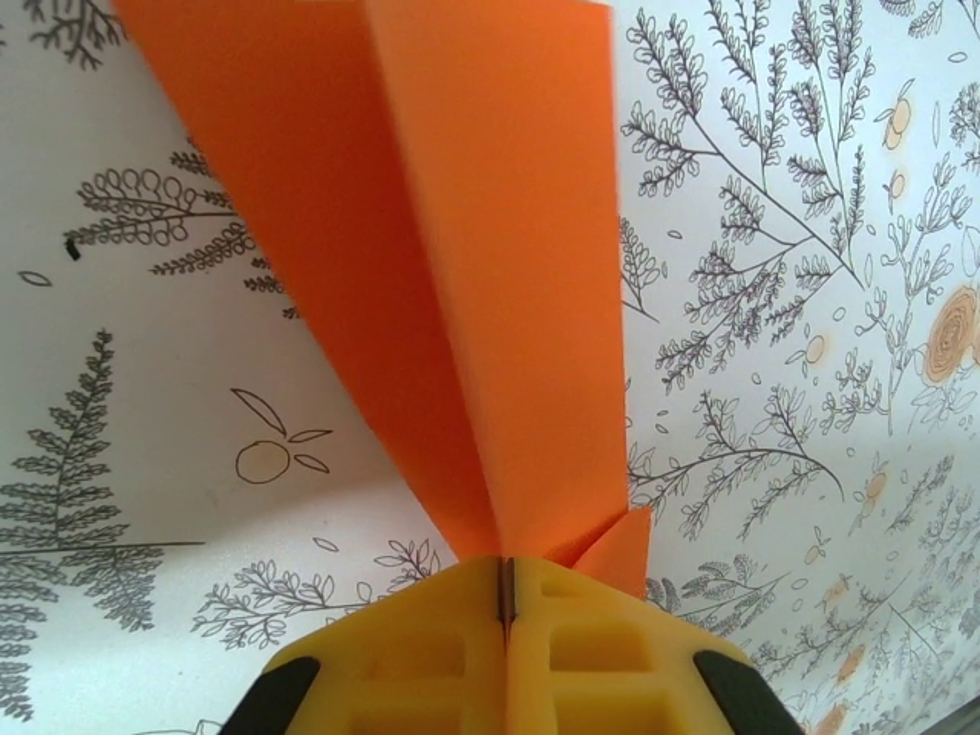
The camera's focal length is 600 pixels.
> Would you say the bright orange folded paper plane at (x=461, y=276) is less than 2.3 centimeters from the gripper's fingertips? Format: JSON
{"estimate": false}
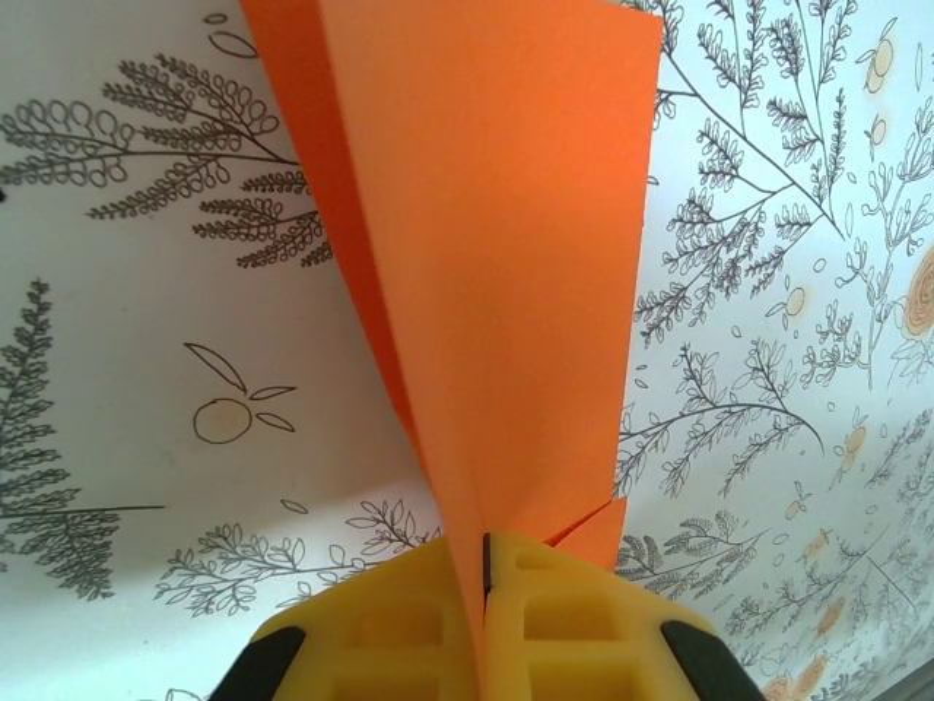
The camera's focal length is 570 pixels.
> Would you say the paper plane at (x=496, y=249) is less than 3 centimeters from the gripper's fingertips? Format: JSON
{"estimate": false}
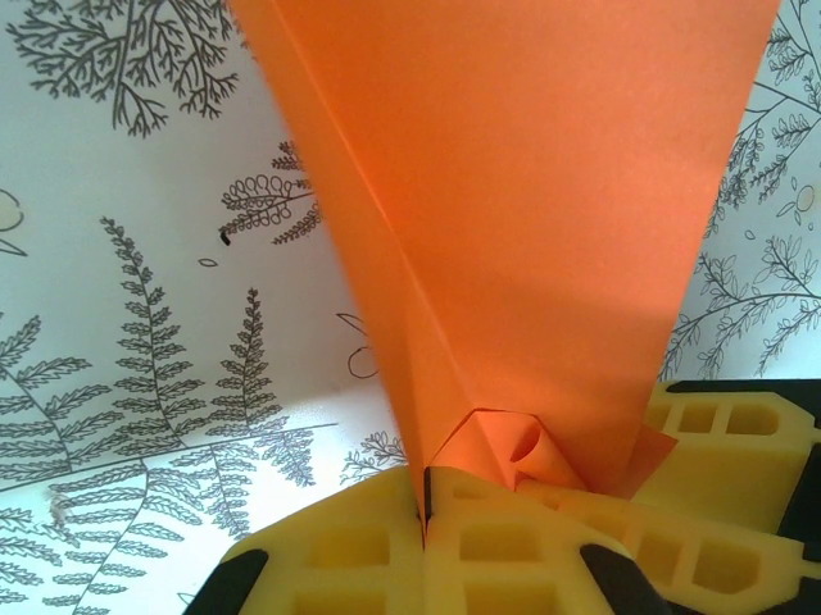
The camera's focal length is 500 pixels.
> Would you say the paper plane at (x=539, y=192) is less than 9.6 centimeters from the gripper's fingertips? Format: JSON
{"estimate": true}
